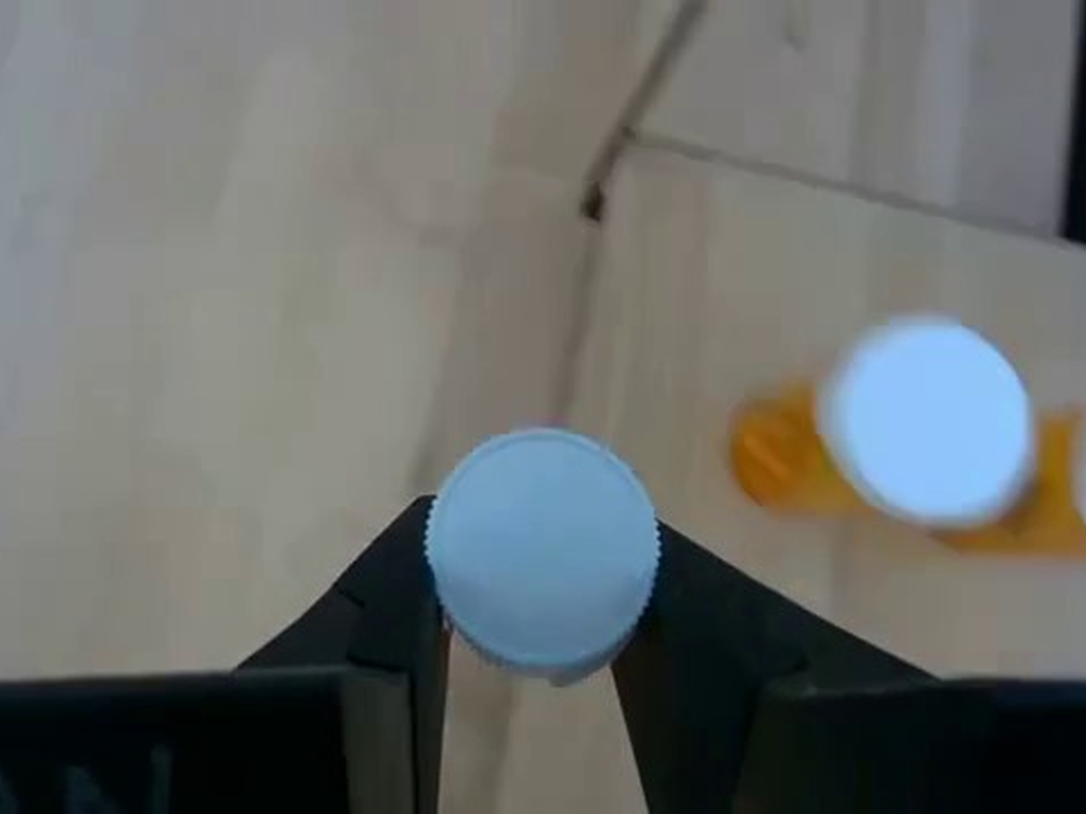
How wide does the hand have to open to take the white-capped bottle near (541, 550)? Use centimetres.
2.6 centimetres
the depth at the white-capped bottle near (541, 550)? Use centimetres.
8.2 centimetres
